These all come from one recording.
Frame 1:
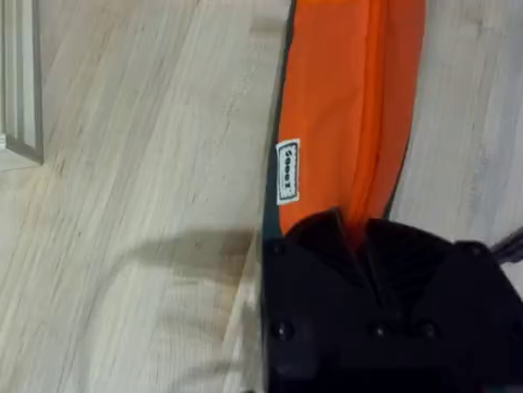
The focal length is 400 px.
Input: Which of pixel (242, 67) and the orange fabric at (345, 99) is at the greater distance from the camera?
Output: pixel (242, 67)
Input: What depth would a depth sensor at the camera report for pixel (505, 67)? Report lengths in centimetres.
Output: 29.6cm
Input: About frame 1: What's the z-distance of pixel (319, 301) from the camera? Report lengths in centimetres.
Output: 11.5cm
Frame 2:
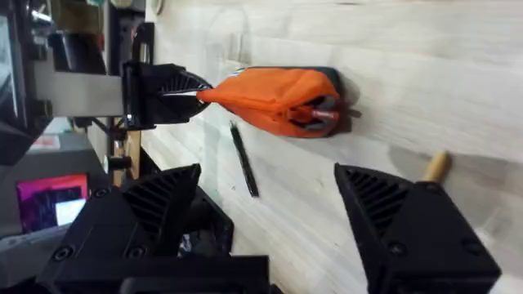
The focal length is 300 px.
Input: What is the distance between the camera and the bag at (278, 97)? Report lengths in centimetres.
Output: 31.3cm
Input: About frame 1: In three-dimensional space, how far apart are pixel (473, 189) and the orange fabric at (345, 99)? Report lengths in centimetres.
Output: 13.5cm
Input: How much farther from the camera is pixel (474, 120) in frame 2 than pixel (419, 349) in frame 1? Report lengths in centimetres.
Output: 14.3cm
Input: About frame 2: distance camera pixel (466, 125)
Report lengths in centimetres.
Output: 24.4cm
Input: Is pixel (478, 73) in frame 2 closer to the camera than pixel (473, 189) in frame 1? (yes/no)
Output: yes
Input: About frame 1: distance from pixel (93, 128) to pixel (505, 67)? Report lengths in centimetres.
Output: 30.6cm
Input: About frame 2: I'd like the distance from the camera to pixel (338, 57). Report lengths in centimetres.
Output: 34.5cm
